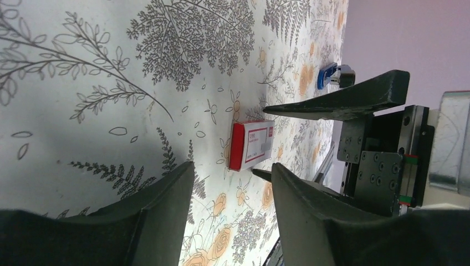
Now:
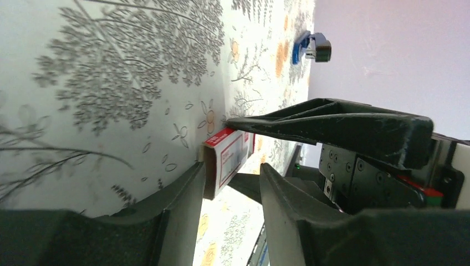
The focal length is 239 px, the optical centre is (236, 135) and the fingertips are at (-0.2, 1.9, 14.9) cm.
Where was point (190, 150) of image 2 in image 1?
[217, 127]
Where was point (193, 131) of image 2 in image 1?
[221, 112]
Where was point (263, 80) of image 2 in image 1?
[287, 92]
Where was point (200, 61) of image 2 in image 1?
[233, 57]
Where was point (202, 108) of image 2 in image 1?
[231, 95]
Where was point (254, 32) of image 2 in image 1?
[281, 48]
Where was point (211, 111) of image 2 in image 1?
[238, 101]
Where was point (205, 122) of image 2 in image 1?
[232, 108]
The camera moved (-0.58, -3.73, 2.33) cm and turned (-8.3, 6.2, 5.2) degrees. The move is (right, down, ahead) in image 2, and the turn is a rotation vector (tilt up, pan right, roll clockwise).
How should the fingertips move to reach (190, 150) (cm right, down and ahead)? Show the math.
In image 1: (217, 127)
Lens distortion: small
Without the rotation = (217, 127) rotated by (8.3, -6.2, -5.2) degrees = (188, 95)
Parallax in y = 95 - 150 = -55 px
Pixels from centre = 95 - 135 = -40 px
Depth = (focal length · move down - pixels from centre · move ahead) / parallax = (239 · (-3.73) - (-40) · 2.33) / (-55) = (-891.47 - (-93.2)) / (-55) = -798.27 / (-55) = 14.5 cm
Right of the camera = (x - centre x) · depth / focal length = (190 - 236) · 14.5 / 239 = -2.8 cm
Down from the camera = (y - centre y) · depth / focal length = (150 - 135) · 14.5 / 239 = 0.9 cm
From the fingertips = (right, down, depth) - fingertips = (-2.8, 0.9, 14.5) - (-0.2, 1.9, 14.9) = (-2.6, -1.0, -0.4) cm
Between the fingers? maybe
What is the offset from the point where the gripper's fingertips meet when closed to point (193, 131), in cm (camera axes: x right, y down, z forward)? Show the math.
In image 1: (221, 112)
Lens distortion: small
Without the rotation = (221, 112) rotated by (8.3, -6.2, -5.2) degrees = (190, 79)
Parallax in y = 79 - 131 = -52 px
Pixels from centre = 79 - 135 = -56 px
Depth = (focal length · move down - pixels from centre · move ahead) / parallax = (239 · (-3.73) - (-56) · 2.33) / (-52) = (-891.47 - (-130.48)) / (-52) = -760.99 / (-52) = 14.6 cm
Right of the camera = (x - centre x) · depth / focal length = (193 - 236) · 14.6 / 239 = -2.6 cm
Down from the camera = (y - centre y) · depth / focal length = (131 - 135) · 14.6 / 239 = -0.2 cm
From the fingertips = (right, down, depth) - fingertips = (-2.6, -0.2, 14.6) - (-0.2, 1.9, 14.9) = (-2.4, -2.1, -0.3) cm
Between the fingers? maybe
